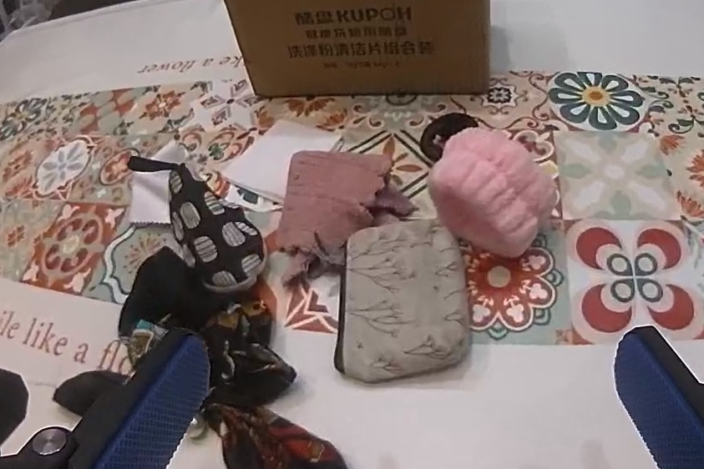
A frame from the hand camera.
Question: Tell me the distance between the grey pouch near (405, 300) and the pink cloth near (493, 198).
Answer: About 7.9 cm apart.

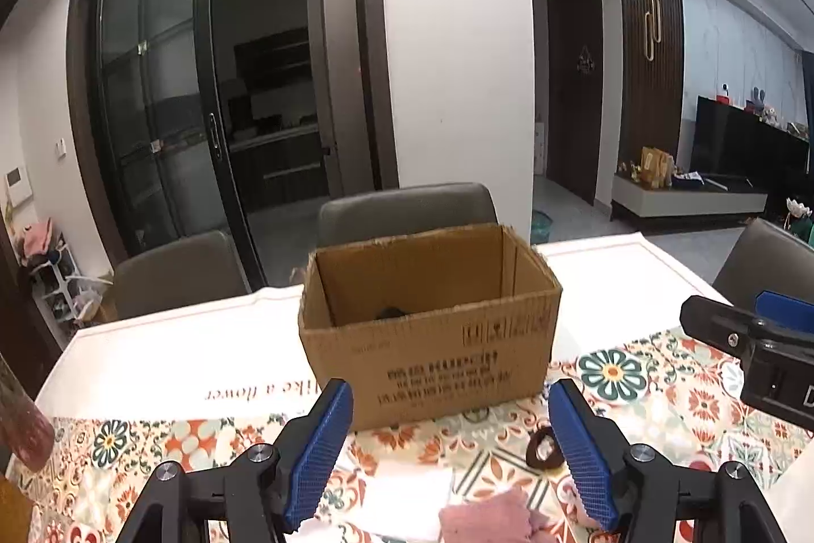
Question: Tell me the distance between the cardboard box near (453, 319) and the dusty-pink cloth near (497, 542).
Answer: About 18.8 cm apart.

